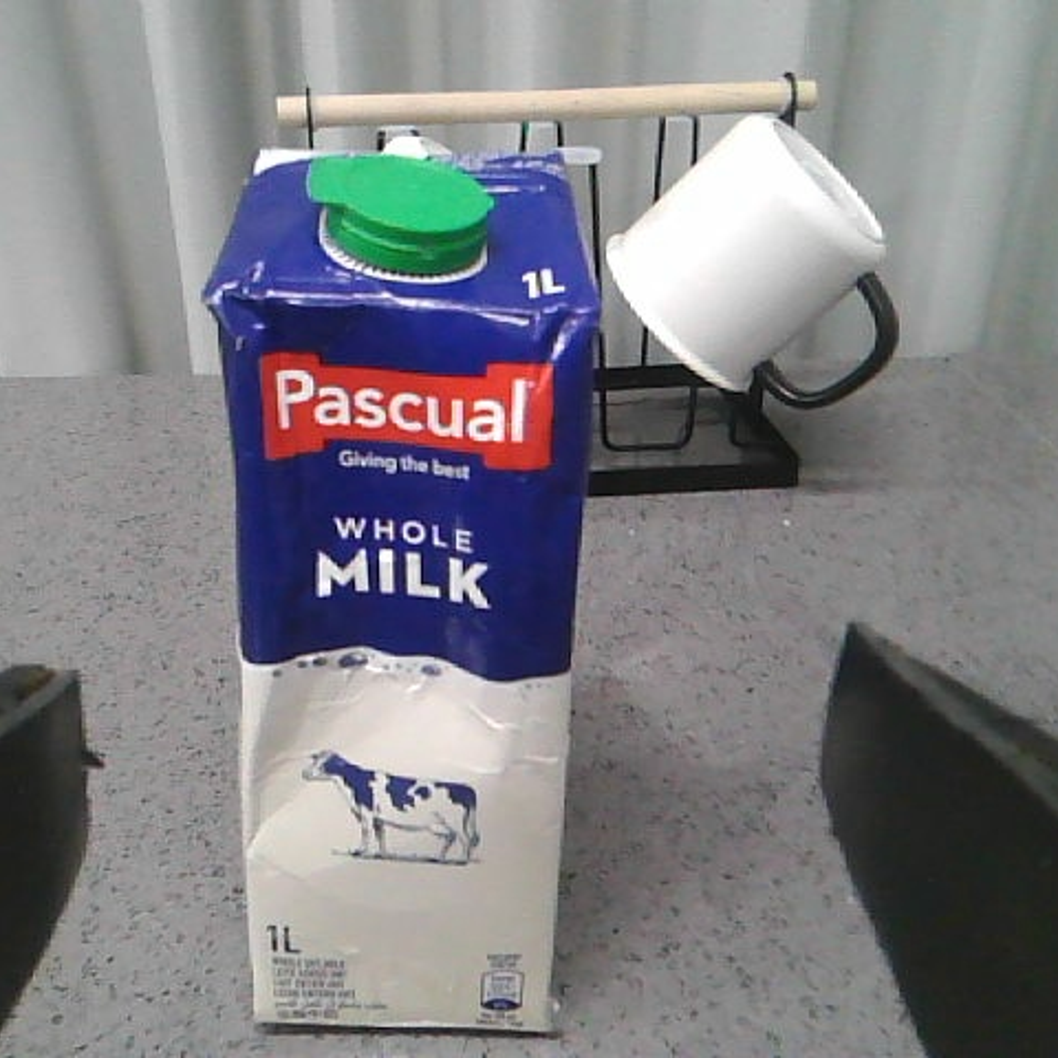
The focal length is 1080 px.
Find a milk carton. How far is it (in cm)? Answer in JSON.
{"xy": [404, 303], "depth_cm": 19.5}
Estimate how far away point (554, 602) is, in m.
0.216
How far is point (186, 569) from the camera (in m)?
0.467
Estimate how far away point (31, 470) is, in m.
0.552
